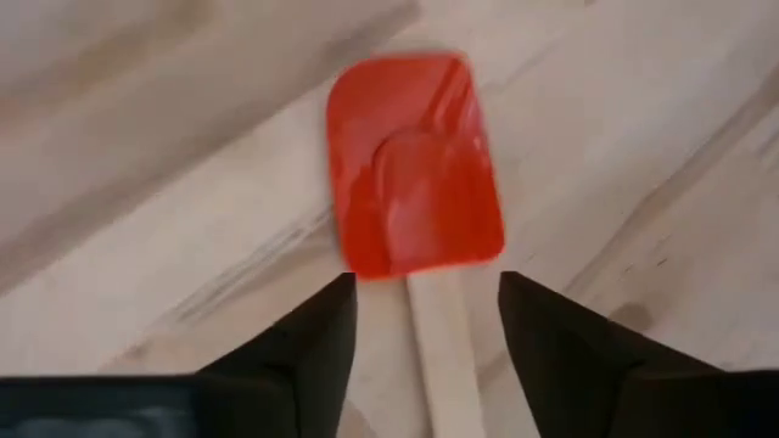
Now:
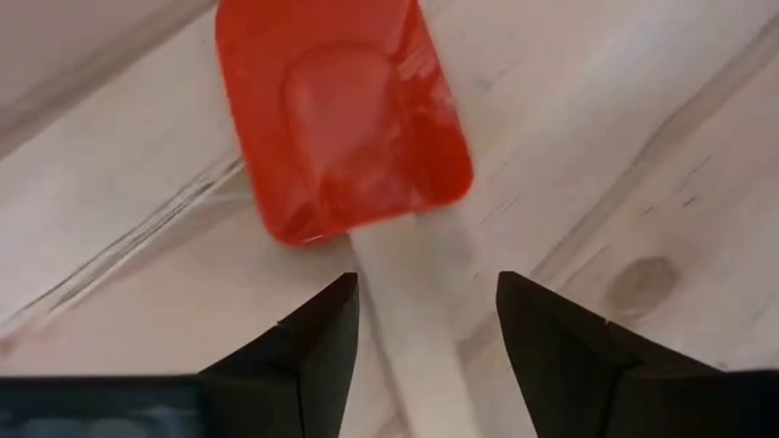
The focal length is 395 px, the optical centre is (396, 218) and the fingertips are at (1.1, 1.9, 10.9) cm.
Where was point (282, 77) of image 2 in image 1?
[374, 150]
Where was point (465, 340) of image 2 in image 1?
[485, 366]
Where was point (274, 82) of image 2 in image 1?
[368, 152]
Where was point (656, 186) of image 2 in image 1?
[639, 247]
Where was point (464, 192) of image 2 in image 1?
[496, 250]
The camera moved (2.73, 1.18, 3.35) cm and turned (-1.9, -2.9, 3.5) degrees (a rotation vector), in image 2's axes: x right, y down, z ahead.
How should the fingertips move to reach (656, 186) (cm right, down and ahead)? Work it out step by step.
Same point in image 1: (639, 247)
Lens distortion: small
With the camera's turn undone = (639, 247) rotated by (1.9, 2.9, -3.5) degrees = (668, 219)
Shift in y = 219 - 186 = 33 px
Pixels from centre = 219 - 218 = 1 px
Depth = (focal length * move down - pixels from centre * move ahead) / shift = (395 * 1.18 - 1 * 3.35) / 33 = (466.1 - 3.35) / 33 = 462.75 / 33 = 14.0 cm
Right of the camera = (x - centre x) * depth / focal length = (656 - 396) * 14.0 / 395 = 9.2 cm
Down from the camera = (y - centre y) * depth / focal length = (186 - 218) * 14.0 / 395 = -1.1 cm
From the fingertips = (right, down, depth) - fingertips = (9.2, -1.1, 14.0) - (1.1, 1.9, 10.9) = (8.1, -3.0, 3.1) cm
Between the fingers? no
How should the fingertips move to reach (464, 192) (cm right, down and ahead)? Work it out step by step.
Same point in image 1: (496, 250)
Lens distortion: small
With the camera's turn undone = (496, 250) rotated by (1.9, 2.9, -3.5) degrees = (519, 230)
Shift in x = 519 - 464 = 55 px
Pixels from centre = 519 - 396 = 123 px
Depth = (focal length * move right - pixels from centre * move ahead) / shift = (395 * 2.73 - 123 * 3.35) / 55 = (1078.35 - 412.05) / 55 = 666.3 / 55 = 12.1 cm
Right of the camera = (x - centre x) * depth / focal length = (464 - 396) * 12.1 / 395 = 2.1 cm
Down from the camera = (y - centre y) * depth / focal length = (192 - 218) * 12.1 / 395 = -0.8 cm
From the fingertips = (right, down, depth) - fingertips = (2.1, -0.8, 12.1) - (1.1, 1.9, 10.9) = (1.0, -2.7, 1.2) cm
Between the fingers? no
